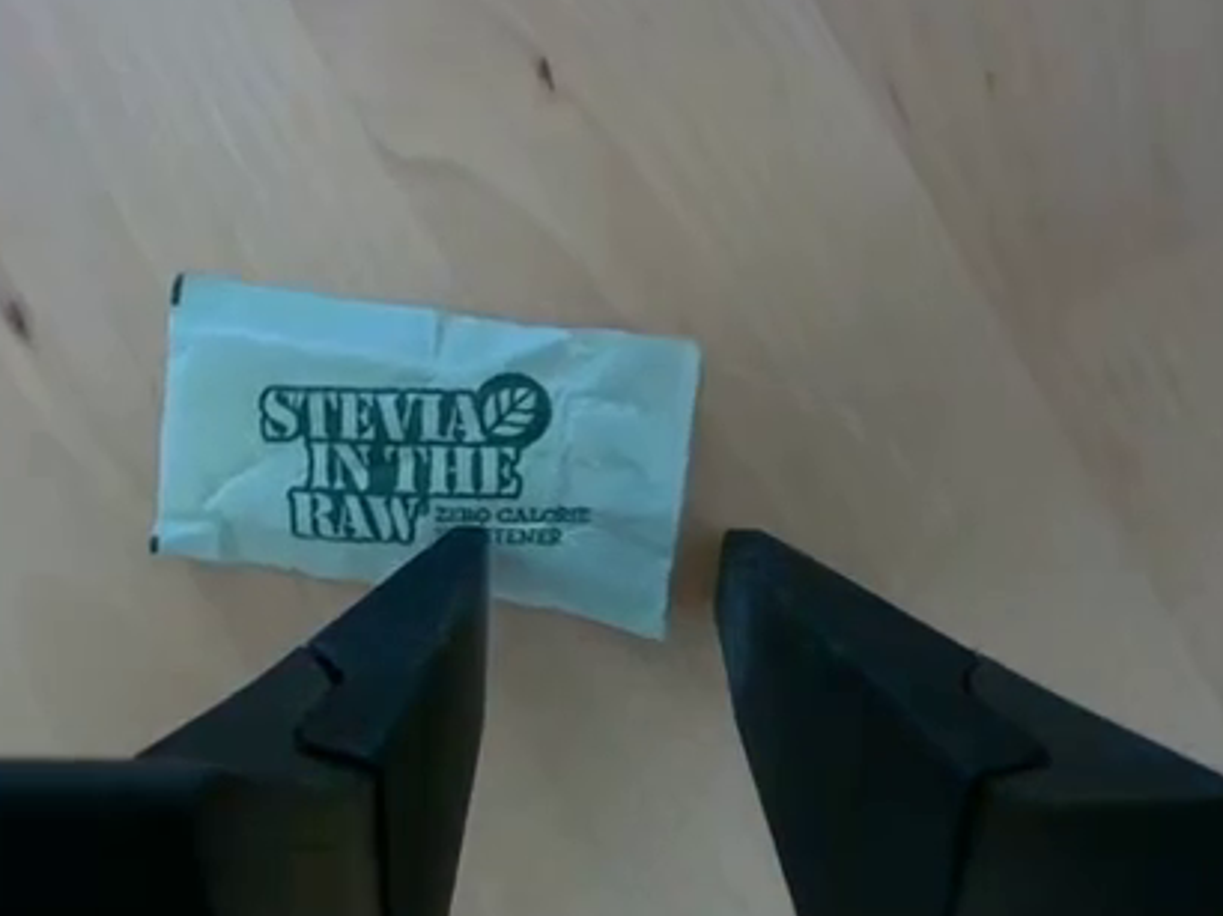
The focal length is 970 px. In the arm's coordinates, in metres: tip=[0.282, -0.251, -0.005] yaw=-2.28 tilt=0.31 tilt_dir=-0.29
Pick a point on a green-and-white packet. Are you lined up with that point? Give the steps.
Green-and-white packet: pixel (419, 481)
Where the gripper would land: (579, 565)
Error right in the image ≈ -0.018 m
Error up in the image ≈ 0.009 m
Image right, in the arm's axes = (cos(yaw), sin(yaw)) = (cos(-2.28), sin(-2.28)) = (-0.651, -0.759)
Image up, in the arm's axes = (-sin(yaw), cos(yaw)) = (0.759, -0.651)
Move = error right × image right + error up × image up = -0.018 × (-0.651, -0.759) + 0.009 × (0.759, -0.651) = (0.019, 0.008) m
New position = tip + move = (0.282, -0.251) + (0.019, 0.008) = (0.301, -0.243) m
Length of the move = √(0.019² + 0.008²) = 0.021 m
Lined up (within 0.02 m)? 0.021 ≥ 0.02, so no
